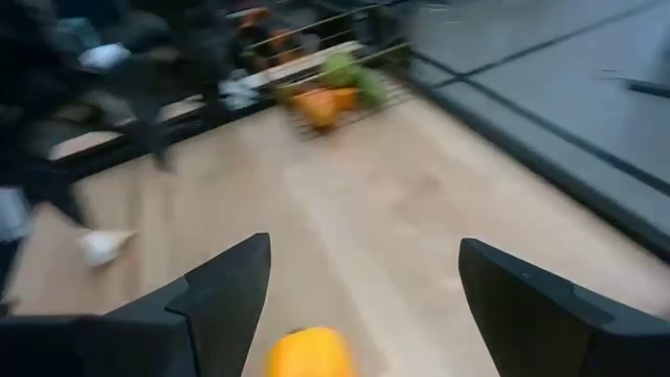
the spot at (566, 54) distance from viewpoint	230.3 cm
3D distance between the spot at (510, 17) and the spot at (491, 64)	89.9 cm
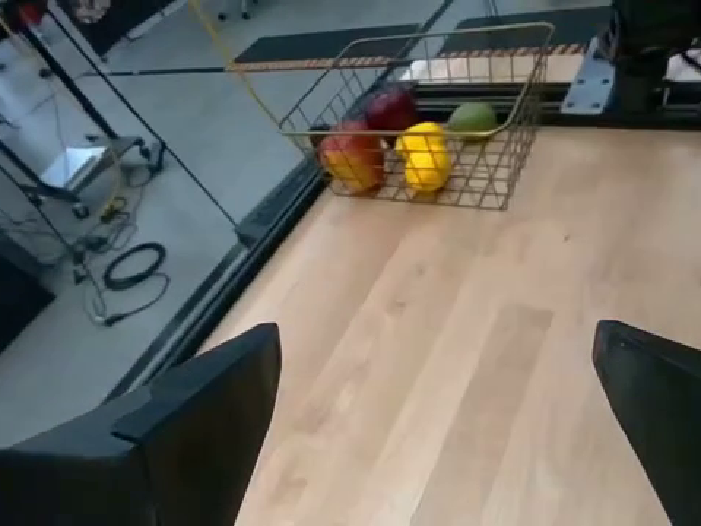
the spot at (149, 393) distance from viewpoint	7.4 cm
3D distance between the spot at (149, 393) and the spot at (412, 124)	60.5 cm
